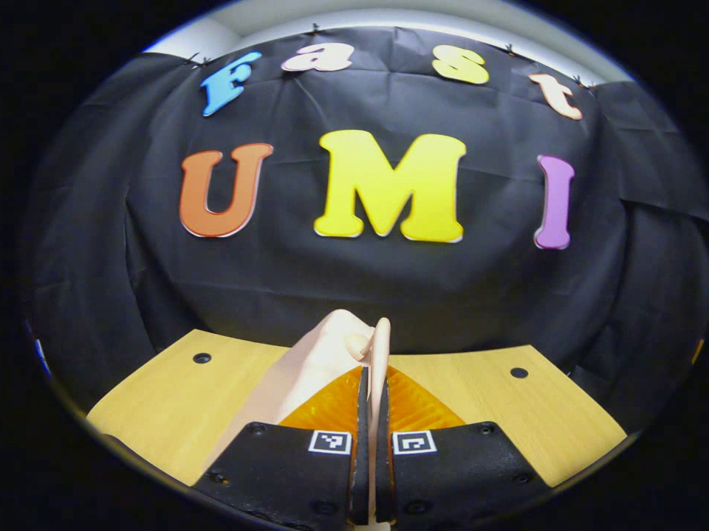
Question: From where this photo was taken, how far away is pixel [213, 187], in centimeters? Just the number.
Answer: 50.2

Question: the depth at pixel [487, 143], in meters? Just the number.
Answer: 0.447

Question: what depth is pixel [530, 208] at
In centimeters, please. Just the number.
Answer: 46.5

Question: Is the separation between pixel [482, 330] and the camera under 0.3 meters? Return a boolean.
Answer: false

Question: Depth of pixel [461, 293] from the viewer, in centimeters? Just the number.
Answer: 52.5

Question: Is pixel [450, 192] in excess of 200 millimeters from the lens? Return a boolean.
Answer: true

